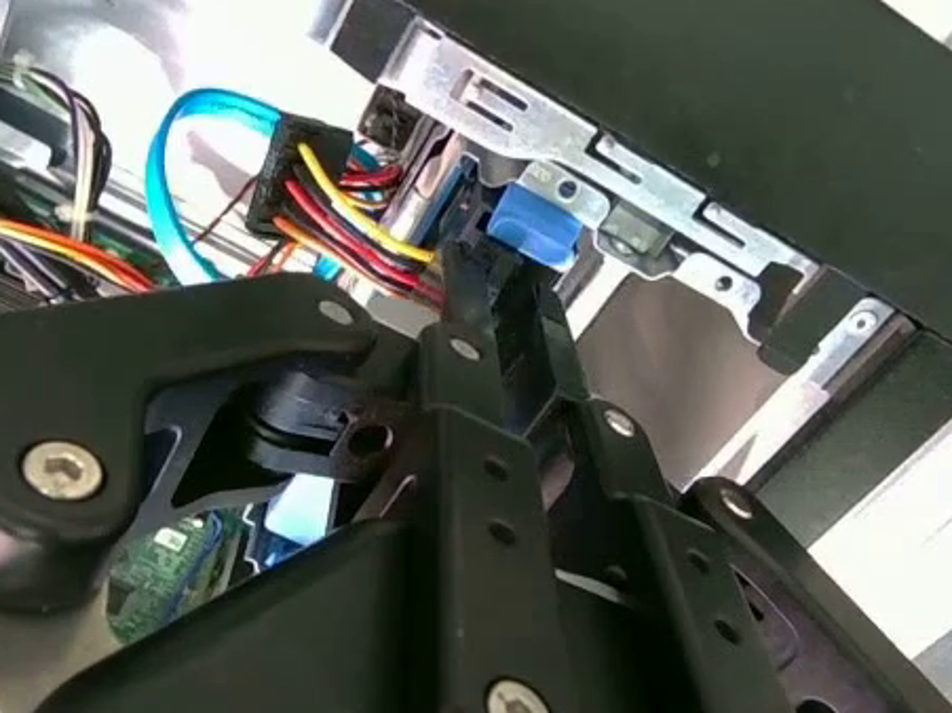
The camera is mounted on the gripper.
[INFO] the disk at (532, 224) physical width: 1.1 centimeters.
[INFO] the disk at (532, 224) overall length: 1.7 centimeters.
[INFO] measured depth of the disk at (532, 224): 15.3 centimeters.
